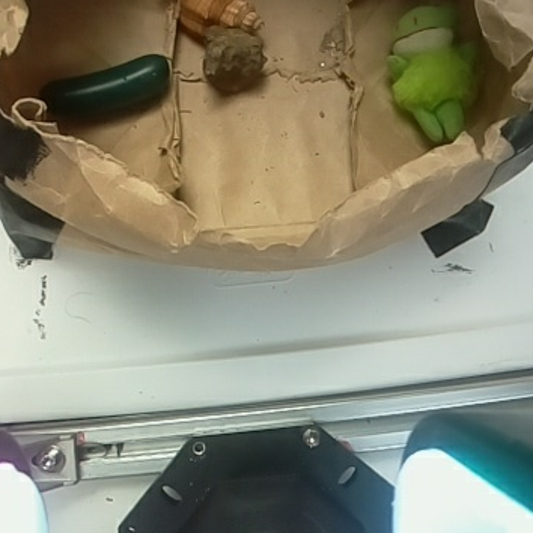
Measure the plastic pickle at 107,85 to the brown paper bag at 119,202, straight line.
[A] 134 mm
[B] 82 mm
A
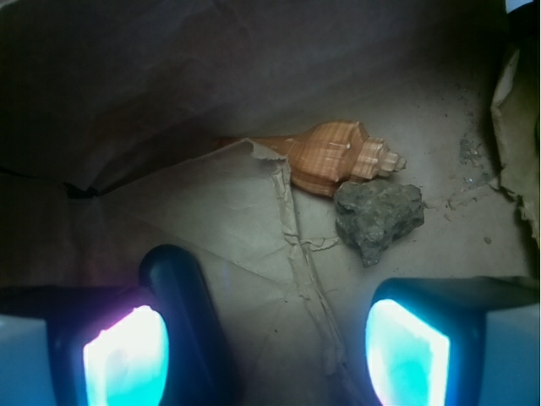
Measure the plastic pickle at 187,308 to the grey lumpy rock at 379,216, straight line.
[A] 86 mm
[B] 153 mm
A
